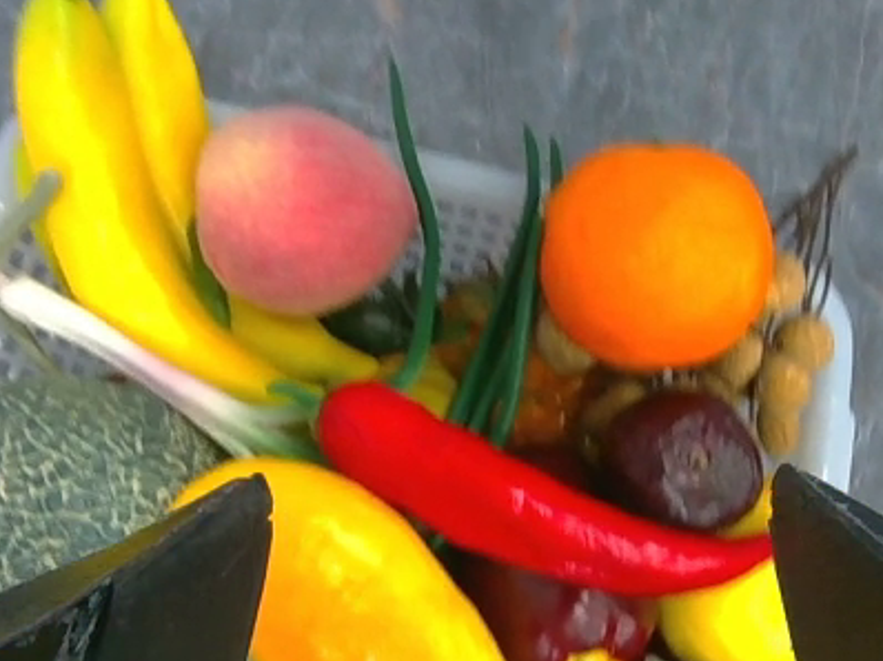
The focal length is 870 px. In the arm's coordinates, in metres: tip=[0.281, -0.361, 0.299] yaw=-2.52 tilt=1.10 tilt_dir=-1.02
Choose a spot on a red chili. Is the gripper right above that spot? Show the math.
Red chili: at (493, 504)
Where the gripper would land: (472, 531)
Error right in the image ≈ 0.006 m
Error up in the image ≈ 0.007 m
Image right, in the arm's axes = (cos(yaw), sin(yaw)) = (cos(-2.52), sin(-2.52)) = (-0.813, -0.582)
Image up, in the arm's axes = (-sin(yaw), cos(yaw)) = (0.582, -0.813)
Move = error right · image right + error up · image up = 0.006 · (-0.813, -0.582) + 0.007 · (0.582, -0.813) = (-0.001, -0.009) m
New position = tip + move = (0.281, -0.361) + (-0.001, -0.009) = (0.280, -0.370) m
Distance to move = √((-0.001)² + (-0.009)²) = 0.009 m
Lined up (within 0.02 m)? 0.009 < 0.02, so yes
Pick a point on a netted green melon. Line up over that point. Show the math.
Netted green melon: at (29, 473)
Where the gripper would land: (472, 531)
Error right in the image ≈ -0.124 m
Error up in the image ≈ 0.015 m
Image right, in the arm's axes = (cos(yaw), sin(yaw)) = (cos(-2.52), sin(-2.52)) = (-0.813, -0.582)
Image up, in the arm's axes = (-sin(yaw), cos(yaw)) = (0.582, -0.813)
Move = error right · image right + error up · image up = -0.124 · (-0.813, -0.582) + 0.015 · (0.582, -0.813) = (0.110, 0.060) m
New position = tip + move = (0.281, -0.361) + (0.110, 0.060) = (0.391, -0.301) m
Distance to move = √(0.110² + 0.060²) = 0.125 m
Already lined up (within 0.02 m)? 0.125 ≥ 0.02, so no
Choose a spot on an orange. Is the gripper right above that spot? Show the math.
Orange: at (660, 249)
Where the gripper would land: (472, 531)
Error right in the image ≈ 0.052 m
Error up in the image ≈ 0.080 m
Image right, in the arm's axes = (cos(yaw), sin(yaw)) = (cos(-2.52), sin(-2.52)) = (-0.813, -0.582)
Image up, in the arm's axes = (-sin(yaw), cos(yaw)) = (0.582, -0.813)
Move = error right · image right + error up · image up = 0.052 · (-0.813, -0.582) + 0.080 · (0.582, -0.813) = (0.004, -0.095) m
New position = tip + move = (0.281, -0.361) + (0.004, -0.095) = (0.285, -0.456) m
Distance to move = √(0.004² + (-0.095)²) = 0.095 m
Lined up (within 0.02 m)? 0.095 ≥ 0.02, so no
